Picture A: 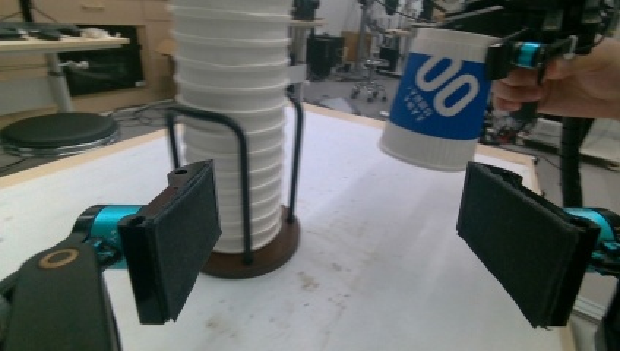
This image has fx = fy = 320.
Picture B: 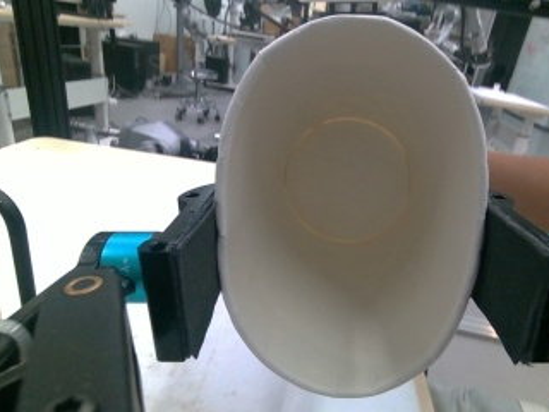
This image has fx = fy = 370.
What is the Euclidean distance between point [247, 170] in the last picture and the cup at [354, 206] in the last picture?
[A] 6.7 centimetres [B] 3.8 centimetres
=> A
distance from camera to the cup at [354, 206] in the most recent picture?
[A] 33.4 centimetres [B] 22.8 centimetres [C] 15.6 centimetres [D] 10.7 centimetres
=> C
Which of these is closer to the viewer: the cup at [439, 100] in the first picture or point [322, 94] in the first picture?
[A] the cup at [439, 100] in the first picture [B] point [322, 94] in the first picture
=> A
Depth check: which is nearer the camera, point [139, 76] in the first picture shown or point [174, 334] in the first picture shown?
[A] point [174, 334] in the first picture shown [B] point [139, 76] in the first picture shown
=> A
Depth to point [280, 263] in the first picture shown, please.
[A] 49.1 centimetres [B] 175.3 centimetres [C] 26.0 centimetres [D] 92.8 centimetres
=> C
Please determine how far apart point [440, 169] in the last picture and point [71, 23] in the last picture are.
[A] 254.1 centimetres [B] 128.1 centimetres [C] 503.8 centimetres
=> A
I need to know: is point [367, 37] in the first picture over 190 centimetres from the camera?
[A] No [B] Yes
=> B
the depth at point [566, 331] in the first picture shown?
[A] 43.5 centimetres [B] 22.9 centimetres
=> B
